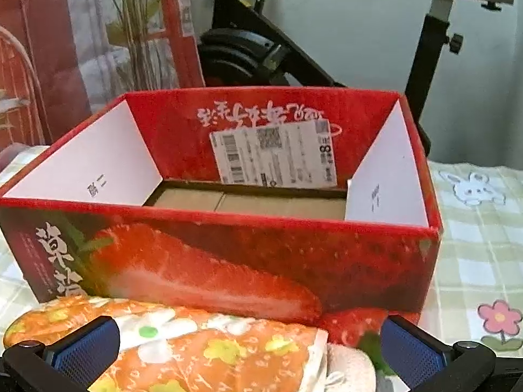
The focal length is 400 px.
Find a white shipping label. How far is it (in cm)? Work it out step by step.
Location: (288, 155)
Opposite edges: (217, 164), (333, 152)
Size in the image = √((333 − 217)² + (164 − 152)²) = 117 px
Physical size ≈ 13.1 cm
Depth = focal length × physical size / size in the image = 400 × 13.1 / 117 = 44.8 cm
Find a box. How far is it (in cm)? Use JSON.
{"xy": [135, 240], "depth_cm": 23.6}
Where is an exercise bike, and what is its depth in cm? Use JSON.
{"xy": [246, 50], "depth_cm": 108.2}
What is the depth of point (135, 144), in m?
0.443
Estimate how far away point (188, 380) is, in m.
0.188
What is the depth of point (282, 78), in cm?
110.8
